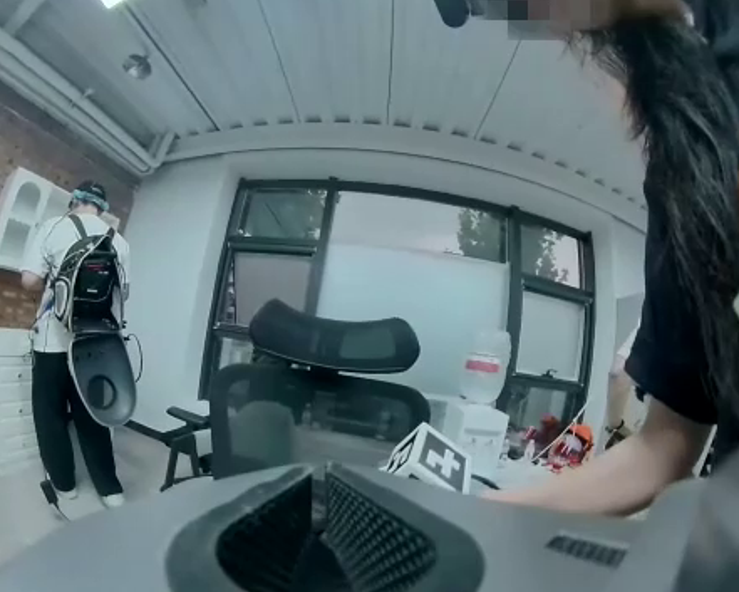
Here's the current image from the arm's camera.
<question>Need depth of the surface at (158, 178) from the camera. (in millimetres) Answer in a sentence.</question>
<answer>The surface at (158, 178) sits 1920 mm from the camera.</answer>
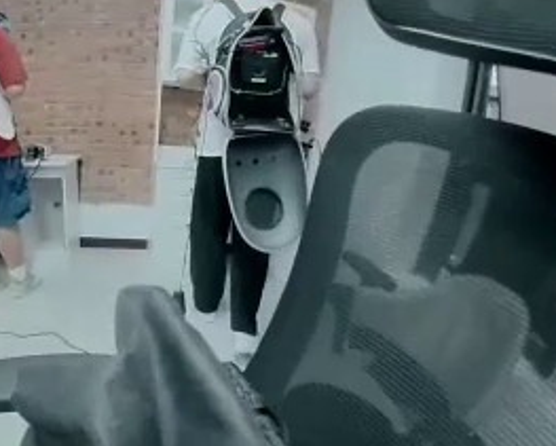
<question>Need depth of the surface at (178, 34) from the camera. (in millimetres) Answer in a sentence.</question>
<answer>The surface at (178, 34) sits 1894 mm from the camera.</answer>
